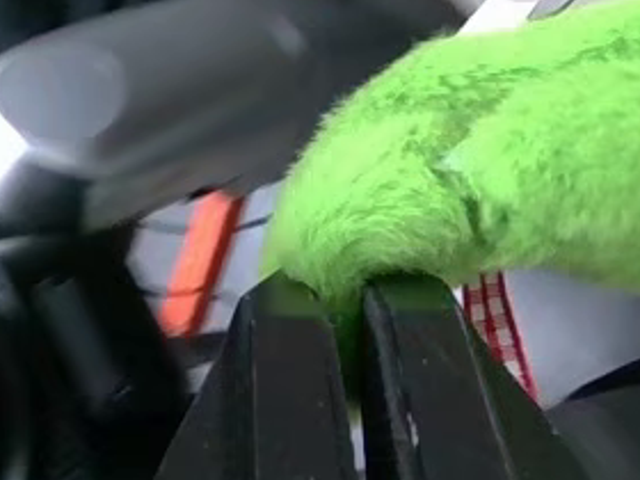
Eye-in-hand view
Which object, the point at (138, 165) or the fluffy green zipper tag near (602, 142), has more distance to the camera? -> The point at (138, 165) is farther.
